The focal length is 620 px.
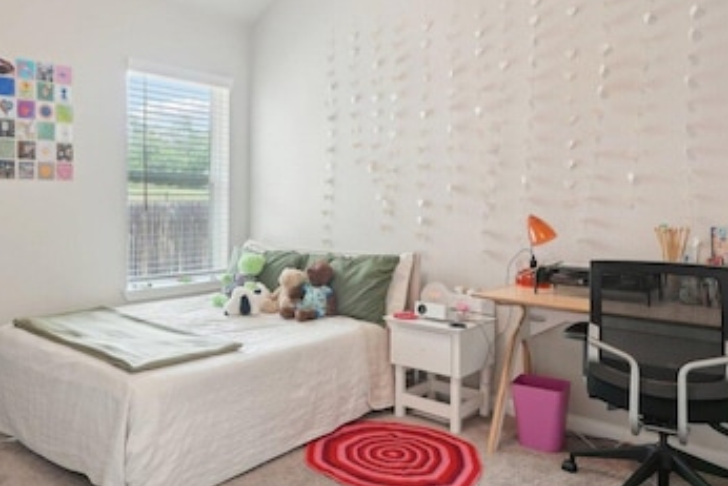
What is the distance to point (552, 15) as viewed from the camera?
10.7ft

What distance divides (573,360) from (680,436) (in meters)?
0.96

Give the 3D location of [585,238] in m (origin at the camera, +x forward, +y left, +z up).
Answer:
(3.27, -1.05, 0.04)

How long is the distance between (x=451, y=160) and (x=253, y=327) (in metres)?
1.44

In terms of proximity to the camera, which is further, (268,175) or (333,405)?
(268,175)

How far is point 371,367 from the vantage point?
11.1 ft

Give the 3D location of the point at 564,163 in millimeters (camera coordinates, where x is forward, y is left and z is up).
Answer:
(3285, -974, 412)

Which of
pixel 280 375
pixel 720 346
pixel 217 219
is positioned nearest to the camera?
pixel 720 346

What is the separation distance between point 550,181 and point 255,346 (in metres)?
1.69

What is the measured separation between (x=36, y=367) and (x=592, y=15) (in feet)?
10.1

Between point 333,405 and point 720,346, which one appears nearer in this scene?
point 720,346

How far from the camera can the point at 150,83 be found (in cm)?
380

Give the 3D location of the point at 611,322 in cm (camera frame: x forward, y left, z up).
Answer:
(258, -91, -29)

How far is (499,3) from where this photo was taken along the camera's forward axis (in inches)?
134

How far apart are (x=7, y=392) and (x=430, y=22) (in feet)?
9.78

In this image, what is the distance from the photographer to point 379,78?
3.84 metres

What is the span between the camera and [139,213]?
3816 millimetres

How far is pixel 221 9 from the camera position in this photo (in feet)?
13.4

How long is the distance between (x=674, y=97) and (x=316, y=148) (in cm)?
204

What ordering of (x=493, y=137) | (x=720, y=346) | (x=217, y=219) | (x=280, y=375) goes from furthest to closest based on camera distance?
(x=217, y=219)
(x=493, y=137)
(x=280, y=375)
(x=720, y=346)

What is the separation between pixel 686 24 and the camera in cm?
294

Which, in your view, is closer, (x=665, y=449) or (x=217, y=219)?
(x=665, y=449)

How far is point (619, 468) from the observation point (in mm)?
2978
